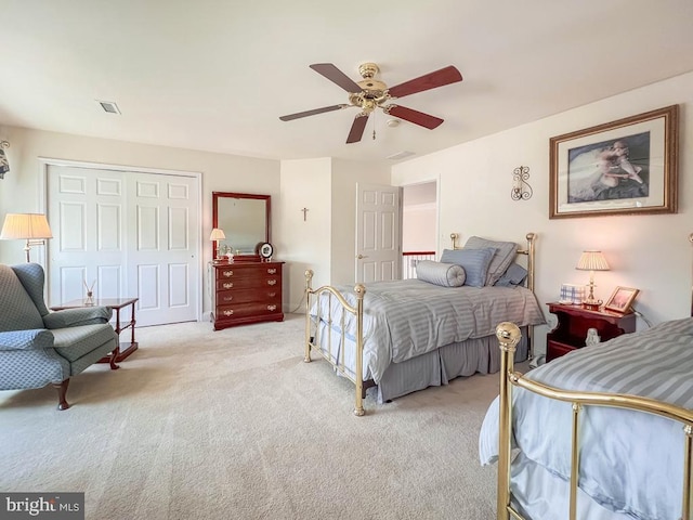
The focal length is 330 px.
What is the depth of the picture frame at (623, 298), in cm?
279.1
